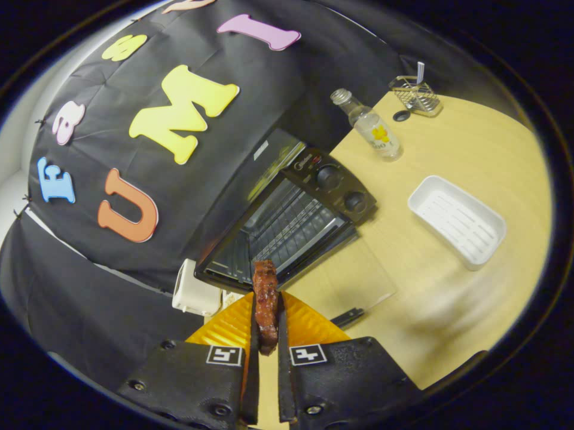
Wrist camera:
From where the picture was taken, the point at column 176, row 264 is about 0.776 m away.
The point at column 121, row 216 has a depth from the camera of 0.597 m.
The depth of the point at column 306, row 81 is 0.498 m.
The camera sees the point at column 366, row 233 at a depth of 0.334 m.
